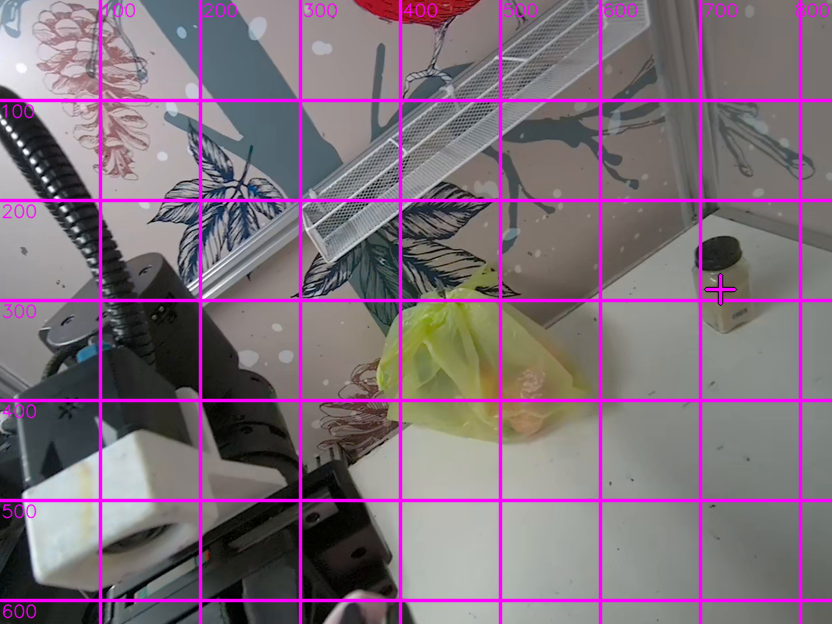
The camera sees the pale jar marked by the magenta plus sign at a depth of 52 centimetres.
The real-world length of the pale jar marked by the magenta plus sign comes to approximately 11 centimetres.
